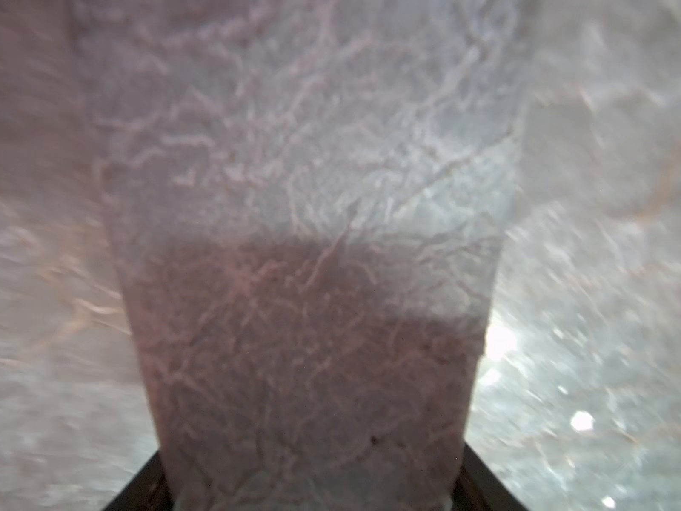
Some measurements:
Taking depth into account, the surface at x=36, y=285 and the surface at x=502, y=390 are 17 centimetres apart.
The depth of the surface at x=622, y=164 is 9 centimetres.
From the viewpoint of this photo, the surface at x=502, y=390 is 11 centimetres away.
